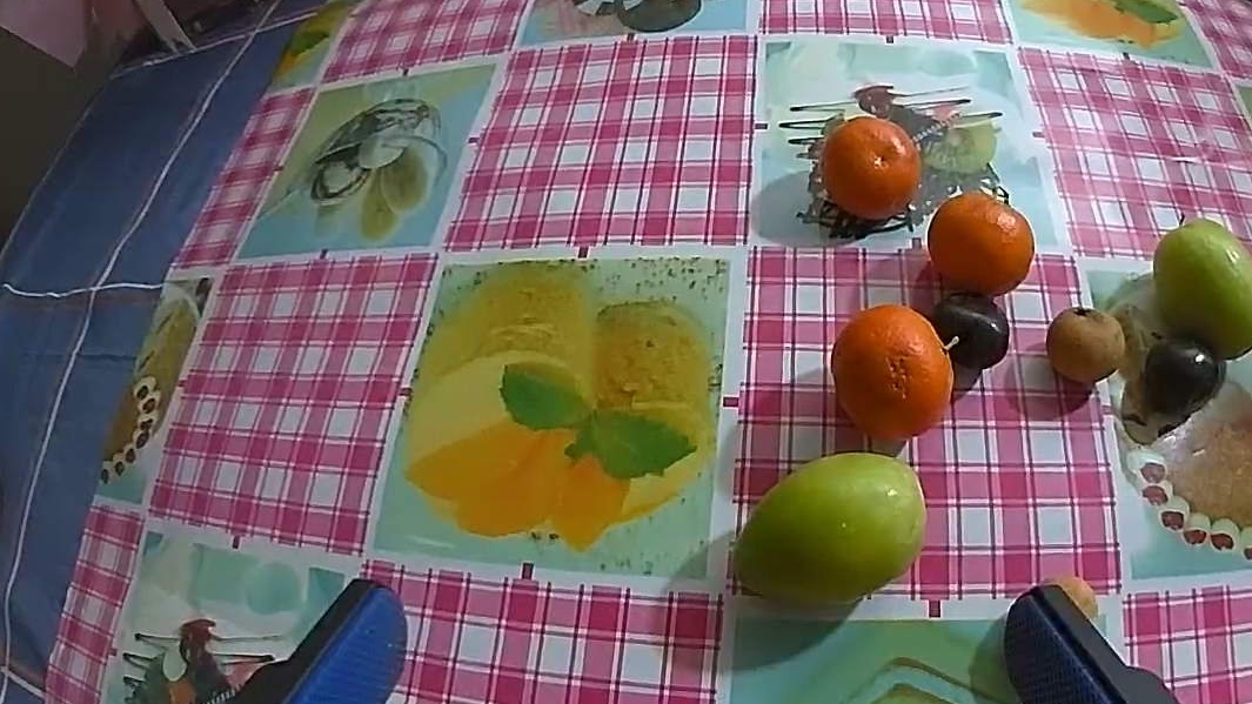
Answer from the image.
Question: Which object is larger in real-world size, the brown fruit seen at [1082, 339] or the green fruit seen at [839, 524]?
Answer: the green fruit

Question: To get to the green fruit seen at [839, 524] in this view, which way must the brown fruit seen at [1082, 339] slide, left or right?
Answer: left

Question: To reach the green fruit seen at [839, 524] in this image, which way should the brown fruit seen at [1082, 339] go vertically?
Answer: down

